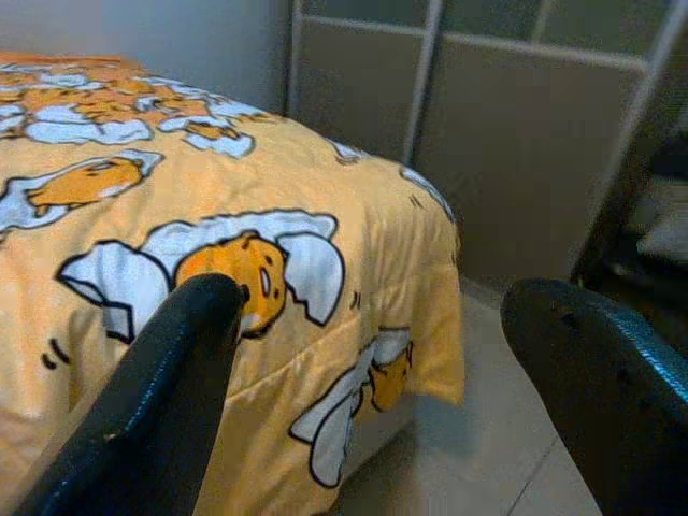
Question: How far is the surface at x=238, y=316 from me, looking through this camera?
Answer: About 10.2 centimeters from the camera.

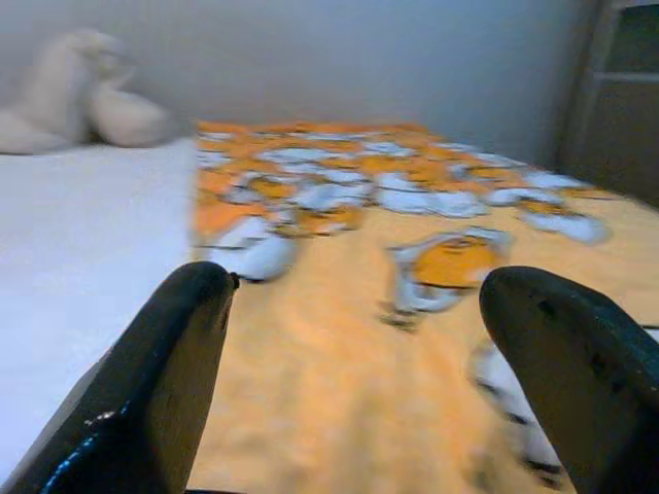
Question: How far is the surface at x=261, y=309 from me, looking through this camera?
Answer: About 41.3 centimeters from the camera.

